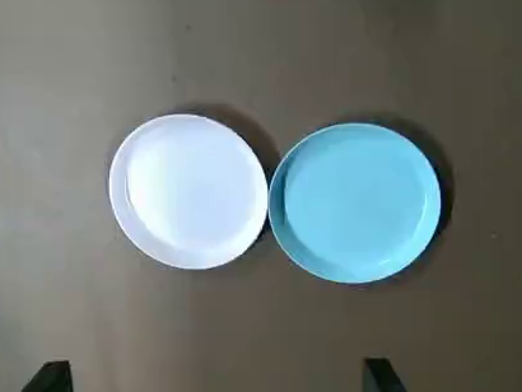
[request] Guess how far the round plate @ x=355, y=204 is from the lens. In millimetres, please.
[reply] 546
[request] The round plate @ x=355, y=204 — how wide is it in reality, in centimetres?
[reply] 18.2
